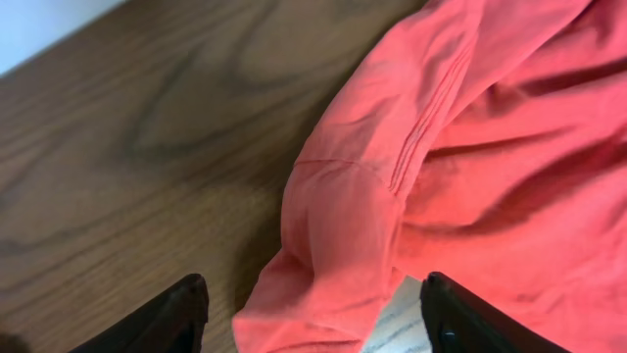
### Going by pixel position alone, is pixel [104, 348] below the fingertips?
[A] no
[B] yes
[B]

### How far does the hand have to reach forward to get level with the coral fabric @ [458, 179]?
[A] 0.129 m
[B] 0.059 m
[A]

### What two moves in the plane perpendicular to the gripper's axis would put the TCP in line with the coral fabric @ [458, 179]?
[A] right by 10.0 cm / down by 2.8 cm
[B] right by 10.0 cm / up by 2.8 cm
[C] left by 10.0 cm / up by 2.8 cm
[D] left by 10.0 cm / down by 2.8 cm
[A]

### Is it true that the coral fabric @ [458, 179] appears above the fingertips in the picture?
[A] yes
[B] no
[A]

